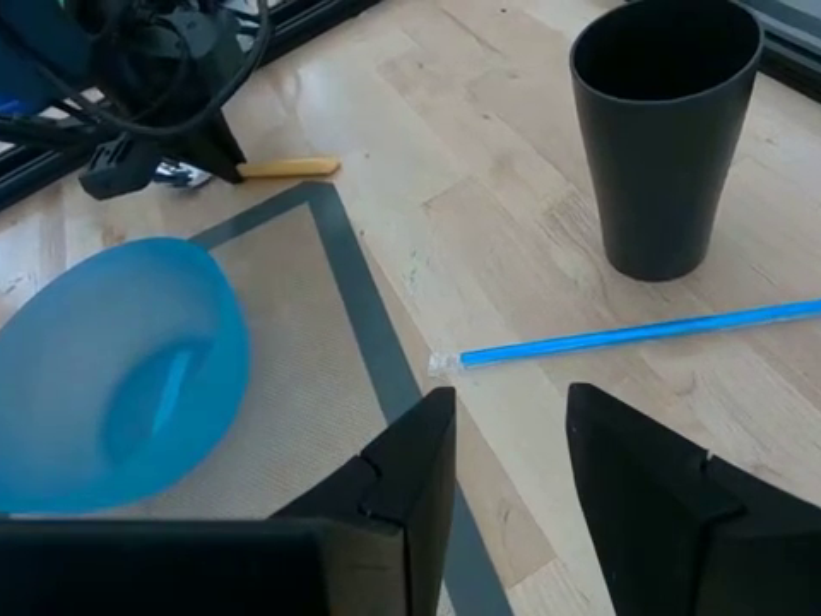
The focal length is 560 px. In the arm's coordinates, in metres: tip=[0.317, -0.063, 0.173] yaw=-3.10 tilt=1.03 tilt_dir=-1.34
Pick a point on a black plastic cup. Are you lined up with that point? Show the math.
Black plastic cup: at (664, 127)
Where the gripper would land if lowered straight down: (595, 579)
Error right in the picture ≈ 0.059 m
Error up in the picture ≈ 0.140 m
Picture right, in the arm's axes = (cos(yaw), sin(yaw)) = (cos(-3.10), sin(-3.10)) = (-0.999, -0.042)
Picture up, in the arm's axes = (-sin(yaw), cos(yaw)) = (0.042, -0.999)
Move = error right · picture right + error up · picture up = 0.059 · (-0.999, -0.042) + 0.140 · (0.042, -0.999) = (-0.053, -0.142) m
Target = tip + move = (0.317, -0.063) + (-0.053, -0.142) = (0.264, -0.205) m
Length of the move = √((-0.053)² + (-0.142)²) = 0.152 m
Lined up (within 0.02 m)? 0.152 ≥ 0.02, so no
